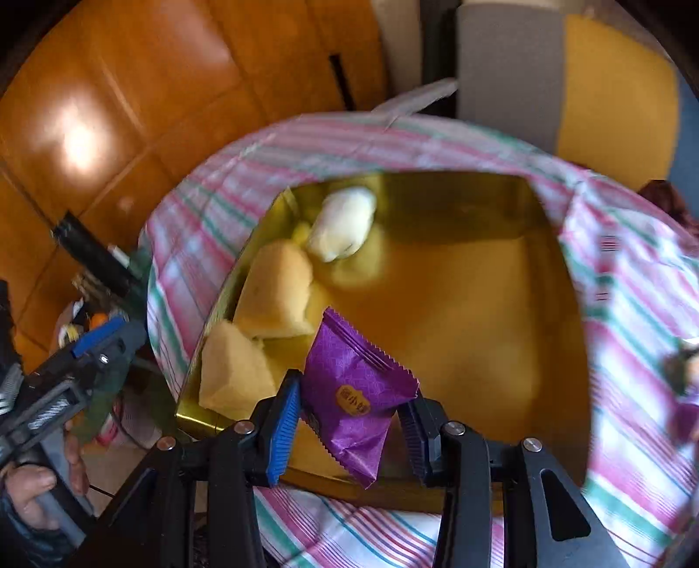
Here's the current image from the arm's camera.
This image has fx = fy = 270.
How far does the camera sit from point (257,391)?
About 16.7 cm
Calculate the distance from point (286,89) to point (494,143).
About 81.9 cm
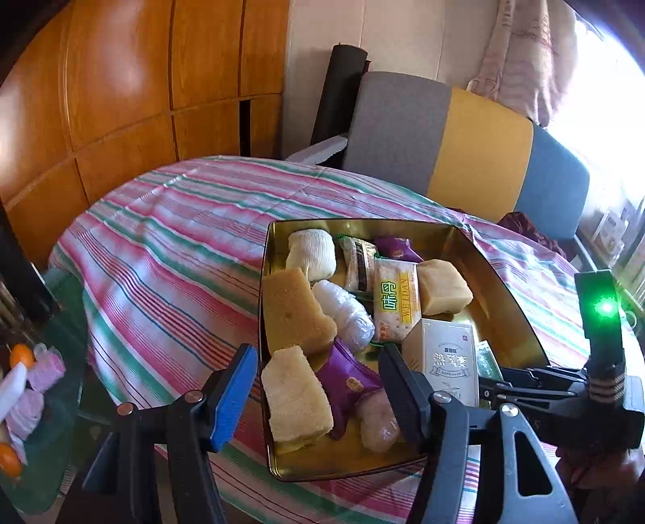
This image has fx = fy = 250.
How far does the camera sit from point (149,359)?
About 20.1 cm
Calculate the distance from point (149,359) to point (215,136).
About 98.2 cm
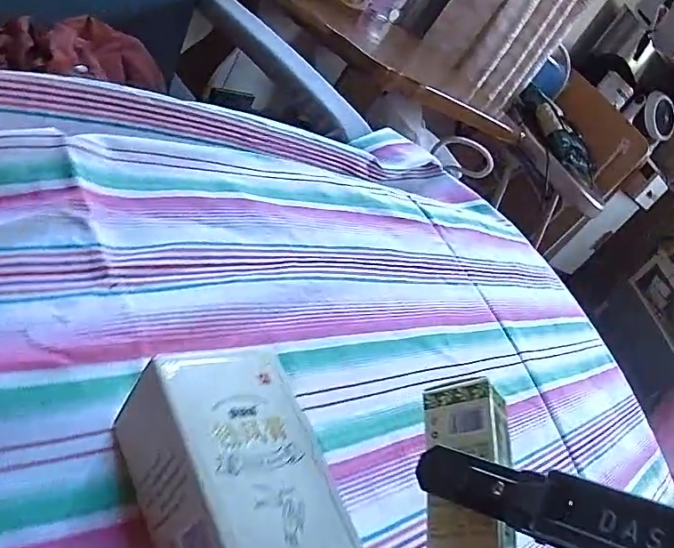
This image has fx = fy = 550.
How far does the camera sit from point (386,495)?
About 25.8 cm
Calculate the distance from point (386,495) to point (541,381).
About 24.2 cm
